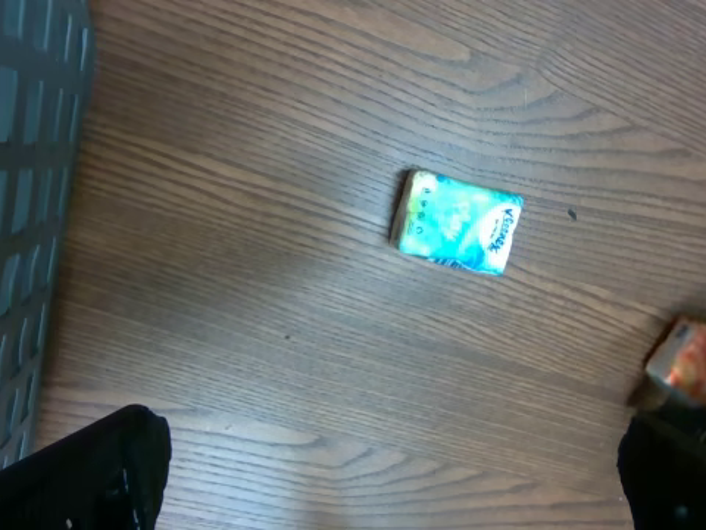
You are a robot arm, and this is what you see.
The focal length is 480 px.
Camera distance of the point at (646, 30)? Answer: About 0.315 m
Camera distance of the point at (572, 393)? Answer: About 0.361 m
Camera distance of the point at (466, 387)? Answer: About 0.350 m
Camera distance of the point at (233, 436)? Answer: About 0.337 m
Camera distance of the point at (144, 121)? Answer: About 0.293 m
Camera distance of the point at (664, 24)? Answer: About 0.315 m
